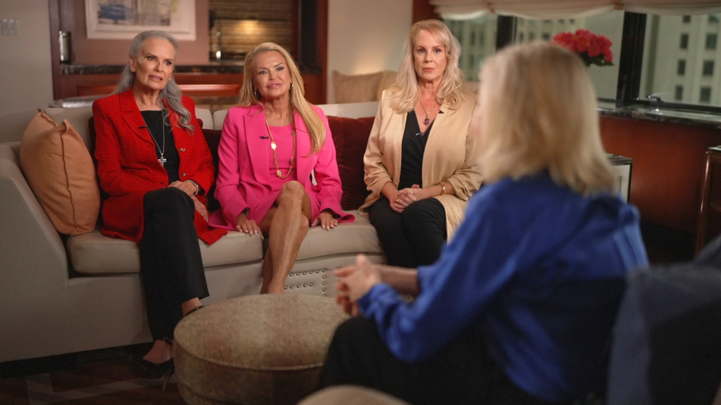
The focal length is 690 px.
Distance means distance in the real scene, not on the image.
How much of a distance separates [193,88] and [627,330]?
5.12 metres

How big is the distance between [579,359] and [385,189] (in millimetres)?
1845

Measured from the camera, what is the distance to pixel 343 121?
3291 mm

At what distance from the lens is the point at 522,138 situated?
1159 millimetres

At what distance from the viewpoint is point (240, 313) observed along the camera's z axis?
5.86 feet

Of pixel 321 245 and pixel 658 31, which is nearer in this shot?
pixel 321 245

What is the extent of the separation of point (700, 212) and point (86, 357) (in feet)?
8.78

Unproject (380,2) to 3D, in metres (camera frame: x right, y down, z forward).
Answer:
(0.18, -1.73, 6.00)

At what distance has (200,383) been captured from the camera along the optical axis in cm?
156

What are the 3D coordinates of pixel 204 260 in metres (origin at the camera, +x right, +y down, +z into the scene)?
(-0.59, 0.22, 2.62)

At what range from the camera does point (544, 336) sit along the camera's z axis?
1157 mm

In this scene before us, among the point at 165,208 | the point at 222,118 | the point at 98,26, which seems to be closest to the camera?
the point at 165,208

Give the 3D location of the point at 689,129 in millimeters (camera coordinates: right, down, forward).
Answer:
(1792, -396, 3802)

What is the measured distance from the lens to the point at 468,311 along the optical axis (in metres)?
1.17

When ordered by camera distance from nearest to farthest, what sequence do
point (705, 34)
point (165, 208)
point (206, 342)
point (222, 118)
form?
point (206, 342), point (165, 208), point (222, 118), point (705, 34)

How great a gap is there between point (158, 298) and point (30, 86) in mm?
3161

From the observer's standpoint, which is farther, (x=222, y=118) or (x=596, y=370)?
(x=222, y=118)

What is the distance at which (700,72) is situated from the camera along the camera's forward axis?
4051 millimetres

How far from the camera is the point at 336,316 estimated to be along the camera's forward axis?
1.78 m

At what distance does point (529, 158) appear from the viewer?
1.15m

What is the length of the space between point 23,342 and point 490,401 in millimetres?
1850

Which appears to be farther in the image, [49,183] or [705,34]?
[705,34]

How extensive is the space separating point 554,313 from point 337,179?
76.7 inches
